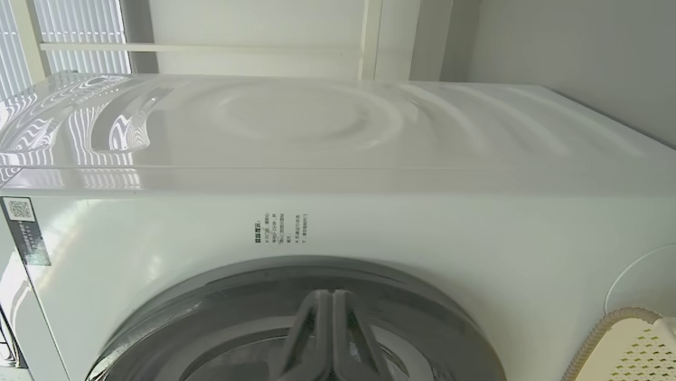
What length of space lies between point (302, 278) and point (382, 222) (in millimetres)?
87

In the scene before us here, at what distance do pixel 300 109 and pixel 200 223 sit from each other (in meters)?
0.27

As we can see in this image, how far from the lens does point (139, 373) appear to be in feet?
1.30

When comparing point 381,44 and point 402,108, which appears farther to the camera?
point 381,44

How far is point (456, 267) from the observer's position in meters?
0.43

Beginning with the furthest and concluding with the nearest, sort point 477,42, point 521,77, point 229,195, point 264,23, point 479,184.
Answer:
point 264,23, point 477,42, point 521,77, point 479,184, point 229,195

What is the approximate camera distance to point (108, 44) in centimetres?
123.1

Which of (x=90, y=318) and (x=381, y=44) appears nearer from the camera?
(x=90, y=318)

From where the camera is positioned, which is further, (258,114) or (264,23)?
(264,23)

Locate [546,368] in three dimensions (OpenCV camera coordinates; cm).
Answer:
(24.7, 21.0, 51.1)

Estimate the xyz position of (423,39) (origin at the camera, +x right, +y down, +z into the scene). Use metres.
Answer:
(0.223, -0.398, 1.288)

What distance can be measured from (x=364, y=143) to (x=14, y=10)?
1.10 meters

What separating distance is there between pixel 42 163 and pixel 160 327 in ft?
0.59

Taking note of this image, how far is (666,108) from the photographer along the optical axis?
58.9cm

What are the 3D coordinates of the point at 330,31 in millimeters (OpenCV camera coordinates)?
(-28, -433, 1318)

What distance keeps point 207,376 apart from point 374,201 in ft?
0.86

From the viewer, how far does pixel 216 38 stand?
129.0 centimetres

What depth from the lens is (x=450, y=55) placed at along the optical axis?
116.7 cm

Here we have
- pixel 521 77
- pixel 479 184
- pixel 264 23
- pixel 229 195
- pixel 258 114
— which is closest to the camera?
pixel 229 195

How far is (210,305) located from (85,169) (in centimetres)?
16.2

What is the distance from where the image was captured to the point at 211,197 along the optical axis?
0.37 metres

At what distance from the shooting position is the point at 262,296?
1.234ft

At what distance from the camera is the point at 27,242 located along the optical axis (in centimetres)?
35.7
